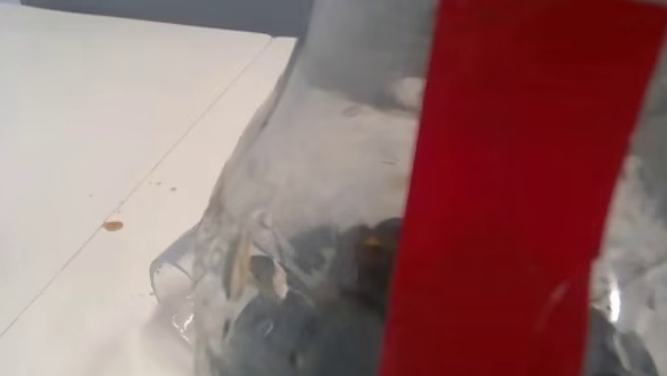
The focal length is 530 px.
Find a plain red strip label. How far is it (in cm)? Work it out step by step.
Location: (511, 227)
Opposite edges: (402, 236), (590, 268)
Apparent size = sqrt((590 - 402)^2 + (268 - 236)^2) = 191 px
Physical size ≈ 2.1 cm
Distance from the camera = focal length * physical size / apparent size = 530 * 2.1 / 191 = 5.8 cm
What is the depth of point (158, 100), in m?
0.491
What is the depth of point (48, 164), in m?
0.400
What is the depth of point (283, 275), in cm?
7.8
